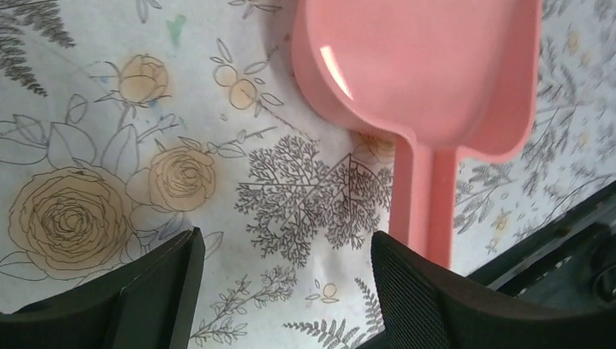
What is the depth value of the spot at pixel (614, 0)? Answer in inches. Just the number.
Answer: 10.9
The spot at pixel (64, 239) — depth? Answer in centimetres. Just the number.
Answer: 12.9
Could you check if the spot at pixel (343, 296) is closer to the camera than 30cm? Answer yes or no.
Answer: yes
